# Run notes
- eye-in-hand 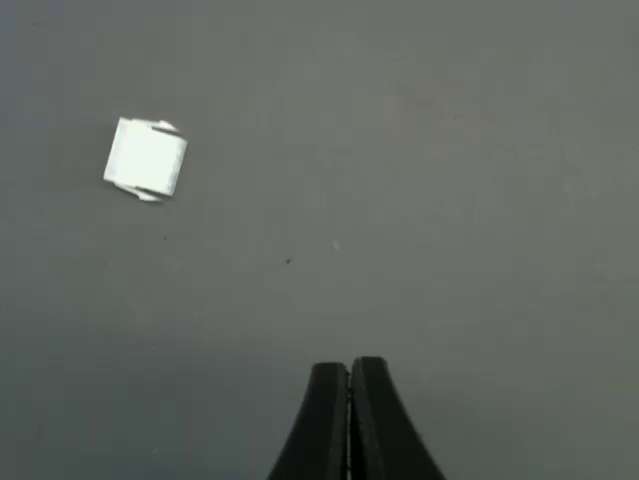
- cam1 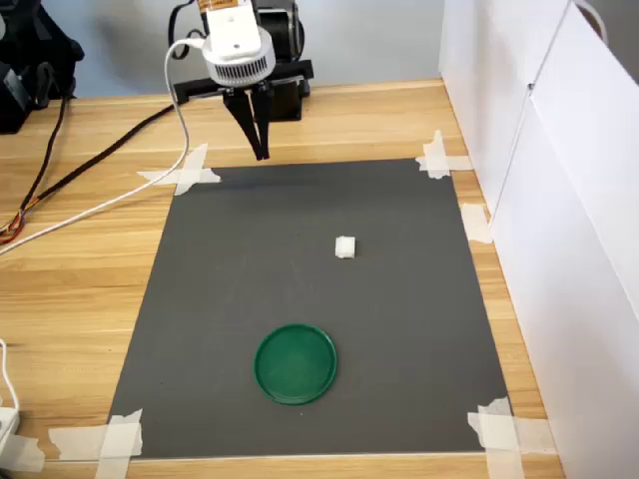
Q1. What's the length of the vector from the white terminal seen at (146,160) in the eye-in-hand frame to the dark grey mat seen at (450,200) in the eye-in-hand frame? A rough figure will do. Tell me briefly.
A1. About 12 centimeters, straight-line.

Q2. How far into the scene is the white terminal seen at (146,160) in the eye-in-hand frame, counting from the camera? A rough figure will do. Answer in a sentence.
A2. I'd estimate 23 centimeters.

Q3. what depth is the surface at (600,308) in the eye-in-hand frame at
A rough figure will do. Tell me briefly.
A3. Roughly 24 centimeters from the viewpoint.

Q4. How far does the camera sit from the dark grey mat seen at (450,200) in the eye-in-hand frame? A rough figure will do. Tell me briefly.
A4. Around 24 centimeters.

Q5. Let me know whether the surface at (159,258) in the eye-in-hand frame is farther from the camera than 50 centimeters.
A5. no

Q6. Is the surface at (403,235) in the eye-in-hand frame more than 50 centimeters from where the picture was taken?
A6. no

